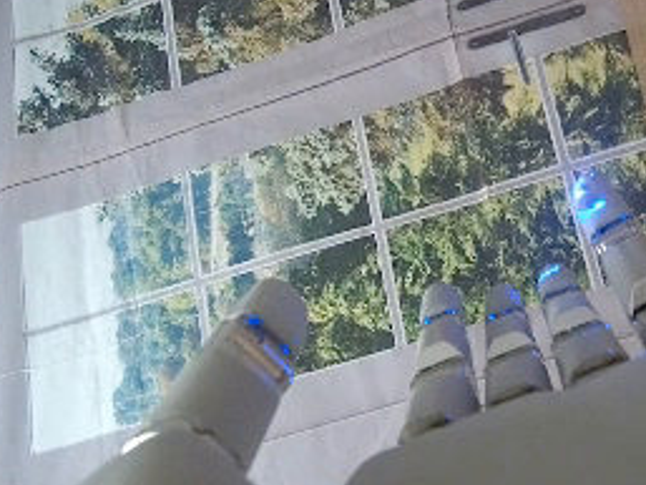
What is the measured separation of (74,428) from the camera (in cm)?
65.0

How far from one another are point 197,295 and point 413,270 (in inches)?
8.85

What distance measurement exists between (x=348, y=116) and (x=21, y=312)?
392 millimetres

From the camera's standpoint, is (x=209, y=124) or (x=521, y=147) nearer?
(x=521, y=147)

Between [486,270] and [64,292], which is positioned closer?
[486,270]

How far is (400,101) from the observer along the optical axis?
59.0cm

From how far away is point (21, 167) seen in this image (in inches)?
29.86

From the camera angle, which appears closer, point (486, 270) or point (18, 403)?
point (486, 270)

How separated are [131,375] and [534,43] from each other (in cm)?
50.7

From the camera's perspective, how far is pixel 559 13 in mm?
536

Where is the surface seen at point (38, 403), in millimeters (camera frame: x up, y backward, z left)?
(-151, -672, 268)

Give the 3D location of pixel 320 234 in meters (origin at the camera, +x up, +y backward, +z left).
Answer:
(0.006, -0.594, -0.004)

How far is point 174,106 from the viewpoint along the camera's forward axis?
2.296ft

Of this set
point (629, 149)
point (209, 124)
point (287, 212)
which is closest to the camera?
point (629, 149)

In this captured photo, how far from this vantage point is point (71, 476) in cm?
63.7

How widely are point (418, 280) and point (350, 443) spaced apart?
153mm

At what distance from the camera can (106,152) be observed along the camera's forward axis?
0.720 m

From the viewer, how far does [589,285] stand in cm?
47.4

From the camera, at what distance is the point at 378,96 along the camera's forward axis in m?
0.602

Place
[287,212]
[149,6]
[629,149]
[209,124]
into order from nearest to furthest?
[629,149], [287,212], [209,124], [149,6]

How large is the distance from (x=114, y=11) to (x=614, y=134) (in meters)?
0.590

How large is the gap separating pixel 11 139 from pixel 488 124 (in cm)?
54.5

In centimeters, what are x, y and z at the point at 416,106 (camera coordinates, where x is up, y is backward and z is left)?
(12.8, -58.2, -9.8)
